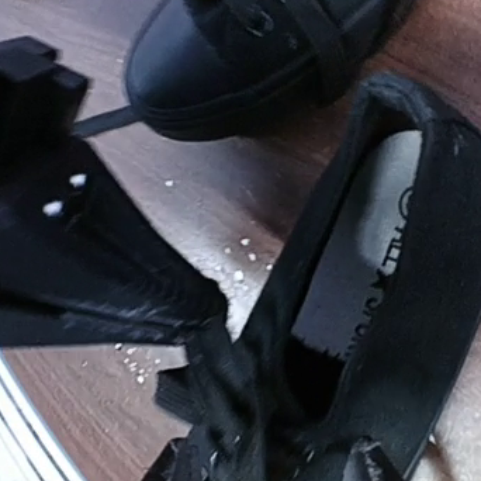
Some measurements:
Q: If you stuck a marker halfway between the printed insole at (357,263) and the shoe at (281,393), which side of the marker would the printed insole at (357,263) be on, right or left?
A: right
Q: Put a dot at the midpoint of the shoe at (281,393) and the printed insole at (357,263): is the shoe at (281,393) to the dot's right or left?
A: left
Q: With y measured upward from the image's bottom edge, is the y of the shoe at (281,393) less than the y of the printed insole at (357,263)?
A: yes
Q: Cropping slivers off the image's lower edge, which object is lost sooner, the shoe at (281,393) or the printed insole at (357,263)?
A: the shoe
